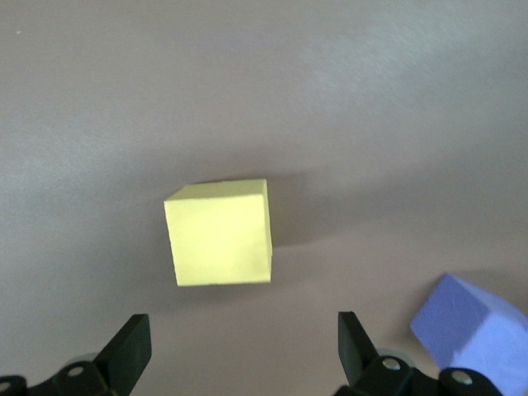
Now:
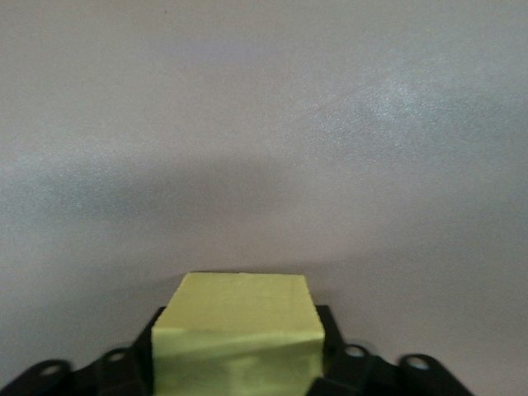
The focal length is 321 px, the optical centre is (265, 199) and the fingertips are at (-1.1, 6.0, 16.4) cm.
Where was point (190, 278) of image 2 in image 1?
[188, 186]
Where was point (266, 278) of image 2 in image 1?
[238, 182]
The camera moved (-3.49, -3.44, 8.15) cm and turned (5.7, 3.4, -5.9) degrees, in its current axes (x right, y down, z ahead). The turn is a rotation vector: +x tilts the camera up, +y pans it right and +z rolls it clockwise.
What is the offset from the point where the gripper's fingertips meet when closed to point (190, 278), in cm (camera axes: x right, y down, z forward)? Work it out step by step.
Match in image 1: (188, 186)
Lens distortion: small
Corrected for the turn = (188, 186) rotated by (-5.7, -3.4, 5.9) degrees = (168, 209)
Shift in y = 209 - 278 = -69 px
Pixels from centre = 209 - 199 = 10 px
Depth = (focal length · move down - pixels from centre · move ahead) / shift = (321 · (-3.44) - 10 · 8.15) / (-69) = (-1104.24 - 81.5) / (-69) = -1185.74 / (-69) = 17.2 cm
Right of the camera = (x - centre x) · depth / focal length = (190 - 265) · 17.2 / 321 = -4.0 cm
Down from the camera = (y - centre y) · depth / focal length = (278 - 199) · 17.2 / 321 = 4.2 cm
From the fingertips = (right, down, depth) - fingertips = (-4.0, 4.2, 17.2) - (-1.1, 6.0, 16.4) = (-2.9, -1.8, 0.8) cm
Between the fingers? maybe
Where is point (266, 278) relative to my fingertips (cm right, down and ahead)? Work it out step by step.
Match in image 1: (238, 182)
Lens distortion: small
Corrected for the turn = (238, 182) rotated by (-5.7, -3.4, 5.9) degrees = (219, 210)
Shift in y = 210 - 278 = -68 px
Pixels from centre = 210 - 199 = 11 px
Depth = (focal length · move down - pixels from centre · move ahead) / shift = (321 · (-3.44) - 11 · 8.15) / (-68) = (-1104.24 - 89.65) / (-68) = -1193.89 / (-68) = 17.6 cm
Right of the camera = (x - centre x) · depth / focal length = (266 - 265) · 17.6 / 321 = 0.1 cm
Down from the camera = (y - centre y) · depth / focal length = (278 - 199) · 17.6 / 321 = 4.3 cm
From the fingertips = (right, down, depth) - fingertips = (0.1, 4.3, 17.6) - (-1.1, 6.0, 16.4) = (1.2, -1.7, 1.2) cm
Between the fingers? maybe
